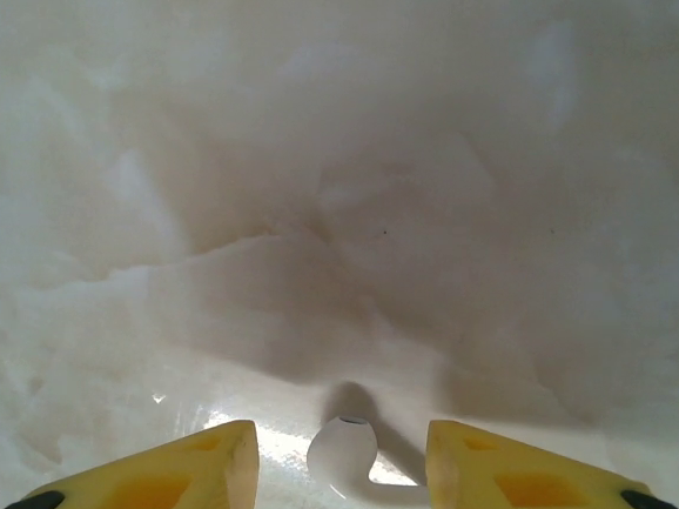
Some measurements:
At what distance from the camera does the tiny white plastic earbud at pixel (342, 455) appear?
~10.2 cm

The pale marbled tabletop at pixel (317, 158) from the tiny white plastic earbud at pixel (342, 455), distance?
~6.5 cm

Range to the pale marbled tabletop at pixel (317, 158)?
~9.4 cm

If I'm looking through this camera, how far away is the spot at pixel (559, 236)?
~8.9 cm

